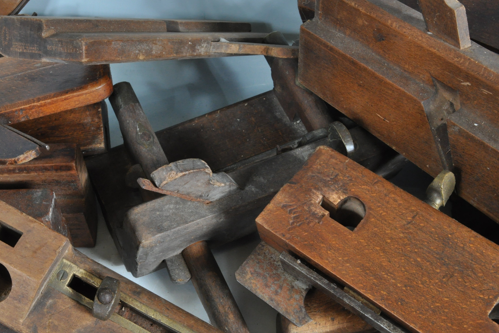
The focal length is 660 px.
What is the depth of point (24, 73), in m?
0.52
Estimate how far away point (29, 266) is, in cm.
38.2
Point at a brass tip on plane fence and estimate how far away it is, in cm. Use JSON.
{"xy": [440, 189], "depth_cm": 44.2}
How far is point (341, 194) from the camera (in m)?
0.44
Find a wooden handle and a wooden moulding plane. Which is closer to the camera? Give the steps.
Wooden handle: pixel (136, 129), depth ≈ 51.8 cm
Wooden moulding plane: pixel (125, 38), depth ≈ 44.0 cm
Comparison: 44.0 < 51.8
Closer: wooden moulding plane
